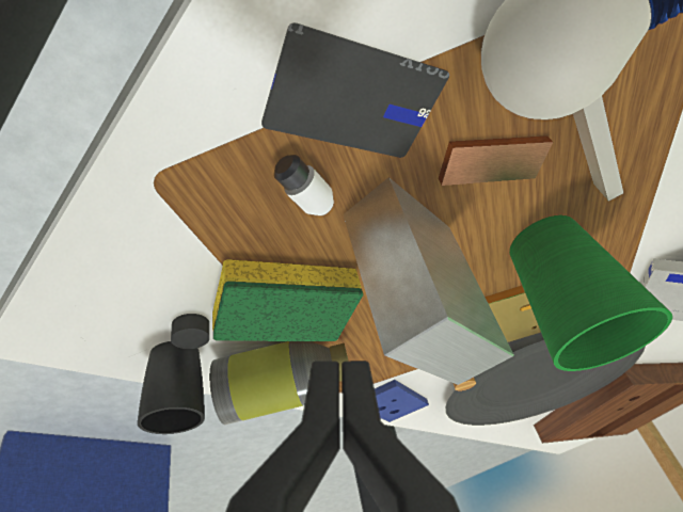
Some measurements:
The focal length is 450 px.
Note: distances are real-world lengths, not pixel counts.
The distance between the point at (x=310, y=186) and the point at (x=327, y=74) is 2.2 inches.
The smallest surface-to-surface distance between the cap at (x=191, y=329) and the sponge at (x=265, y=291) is 0.3 inches.
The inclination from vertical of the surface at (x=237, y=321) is 90 degrees.
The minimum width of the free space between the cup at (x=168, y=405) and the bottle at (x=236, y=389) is 0.2 inches.
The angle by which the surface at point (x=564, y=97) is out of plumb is 70 degrees.
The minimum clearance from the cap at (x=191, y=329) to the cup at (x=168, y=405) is 0.4 inches.
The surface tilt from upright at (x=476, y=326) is 1 degree.
